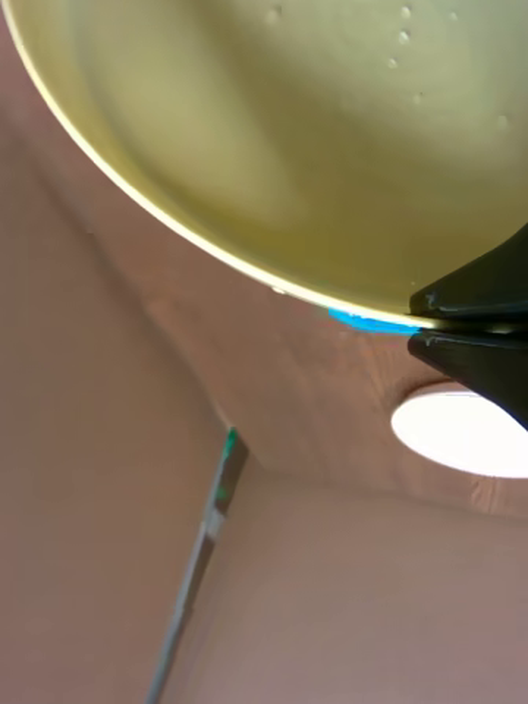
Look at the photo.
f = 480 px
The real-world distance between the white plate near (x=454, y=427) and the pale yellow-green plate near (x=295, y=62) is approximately 20.6 inches.
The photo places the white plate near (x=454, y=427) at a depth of 21.8 inches.
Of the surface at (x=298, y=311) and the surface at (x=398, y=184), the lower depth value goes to the surface at (x=398, y=184).
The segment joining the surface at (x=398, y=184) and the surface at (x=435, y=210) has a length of 0.4 inches.
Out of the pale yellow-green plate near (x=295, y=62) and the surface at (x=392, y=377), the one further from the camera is the surface at (x=392, y=377).
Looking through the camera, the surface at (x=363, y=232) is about 3.8 inches away.
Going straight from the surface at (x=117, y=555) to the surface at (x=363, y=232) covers 24.3 inches.
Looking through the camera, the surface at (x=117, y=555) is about 24.0 inches away.
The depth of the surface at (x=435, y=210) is 3.9 inches.
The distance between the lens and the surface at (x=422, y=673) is 27.4 inches.
